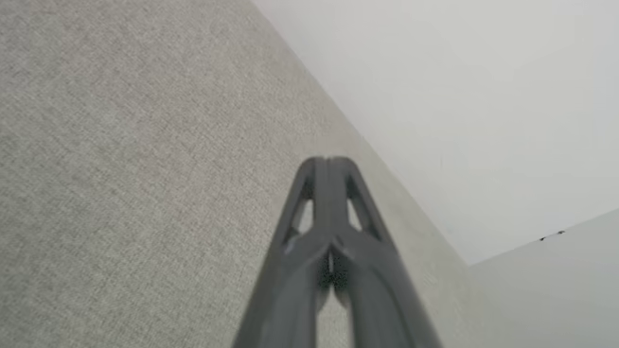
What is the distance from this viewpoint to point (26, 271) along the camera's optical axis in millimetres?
175

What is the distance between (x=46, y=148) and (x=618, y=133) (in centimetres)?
75.5

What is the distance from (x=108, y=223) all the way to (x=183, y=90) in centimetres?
10.1

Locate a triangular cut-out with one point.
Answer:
(301,215)

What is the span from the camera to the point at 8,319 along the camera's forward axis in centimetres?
16.7

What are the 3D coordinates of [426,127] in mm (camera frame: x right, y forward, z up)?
(184, 717, 75)

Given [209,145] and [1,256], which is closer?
[1,256]

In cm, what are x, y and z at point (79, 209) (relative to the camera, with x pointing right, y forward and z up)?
(-9.5, 19.9, -1.4)

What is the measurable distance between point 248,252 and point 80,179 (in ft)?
0.322

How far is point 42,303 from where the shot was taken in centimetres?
17.7

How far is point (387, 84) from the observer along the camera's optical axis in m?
0.674

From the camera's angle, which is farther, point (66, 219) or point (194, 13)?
point (194, 13)

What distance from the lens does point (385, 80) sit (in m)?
0.670

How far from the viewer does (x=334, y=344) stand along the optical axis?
0.965ft

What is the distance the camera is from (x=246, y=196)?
28.3 centimetres

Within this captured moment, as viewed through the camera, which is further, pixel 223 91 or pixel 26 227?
pixel 223 91

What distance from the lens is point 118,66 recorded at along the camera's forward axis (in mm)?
244

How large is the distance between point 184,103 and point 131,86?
0.035 meters
